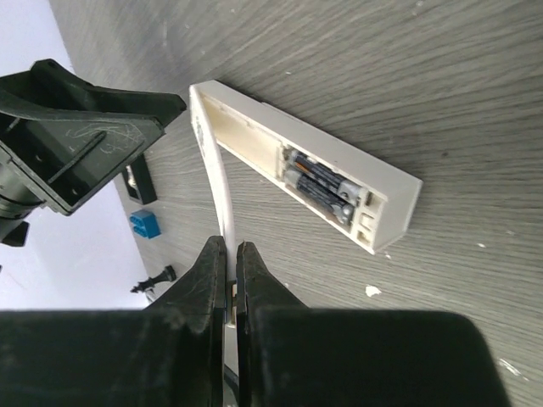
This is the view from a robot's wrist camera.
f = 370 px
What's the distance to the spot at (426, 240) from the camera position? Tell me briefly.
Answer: The depth of the spot at (426, 240) is 6.2 in.
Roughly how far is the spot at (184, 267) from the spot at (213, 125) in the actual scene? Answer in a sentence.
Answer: The estimated distance from the spot at (213, 125) to the spot at (184, 267) is 11.5 in.
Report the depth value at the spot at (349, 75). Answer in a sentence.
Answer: The spot at (349, 75) appears at a camera distance of 6.2 in.
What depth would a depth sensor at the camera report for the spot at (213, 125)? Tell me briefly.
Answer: The spot at (213, 125) sits 8.6 in from the camera.
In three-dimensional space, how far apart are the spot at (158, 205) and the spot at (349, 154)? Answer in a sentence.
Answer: The spot at (158, 205) and the spot at (349, 154) are 13.9 in apart.
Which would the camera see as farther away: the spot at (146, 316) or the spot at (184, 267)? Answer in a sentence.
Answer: Between the spot at (146, 316) and the spot at (184, 267), the greater distance from the camera belongs to the spot at (184, 267).
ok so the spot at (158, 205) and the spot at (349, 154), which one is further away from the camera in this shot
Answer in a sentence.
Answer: As for the spot at (158, 205) and the spot at (349, 154), the farther away is the spot at (158, 205).
